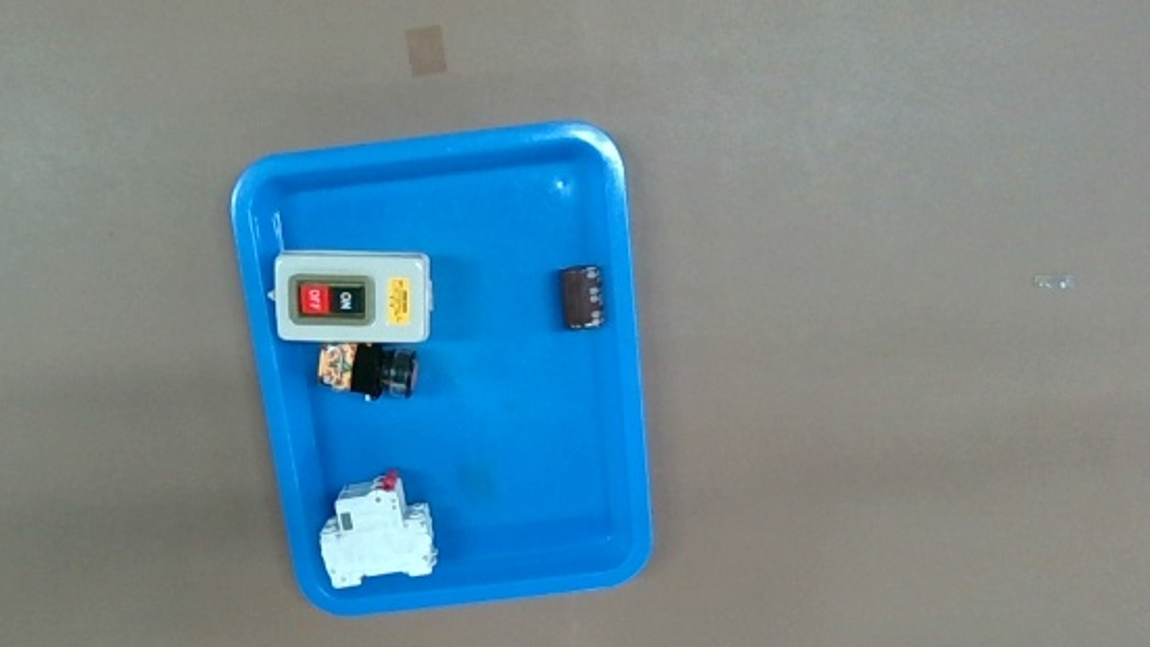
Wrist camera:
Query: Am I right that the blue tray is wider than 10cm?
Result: Yes
